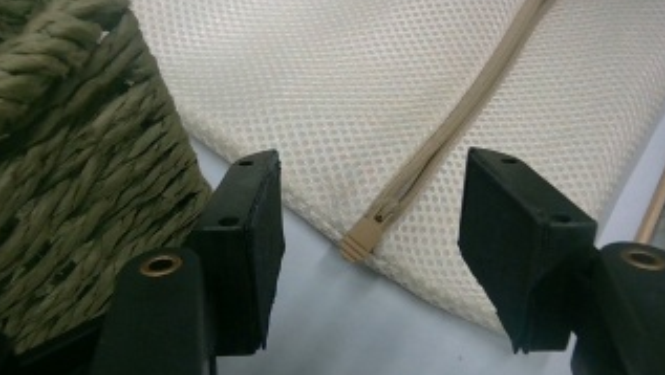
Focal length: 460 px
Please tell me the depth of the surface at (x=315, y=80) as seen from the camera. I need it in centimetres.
20.6 centimetres
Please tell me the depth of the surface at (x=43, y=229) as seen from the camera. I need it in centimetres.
7.4 centimetres
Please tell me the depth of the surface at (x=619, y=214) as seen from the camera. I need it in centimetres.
19.0 centimetres
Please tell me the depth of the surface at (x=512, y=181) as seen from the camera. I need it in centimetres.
9.3 centimetres
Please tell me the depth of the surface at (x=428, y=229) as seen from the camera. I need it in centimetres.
17.8 centimetres
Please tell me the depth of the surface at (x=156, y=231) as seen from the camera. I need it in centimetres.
10.6 centimetres
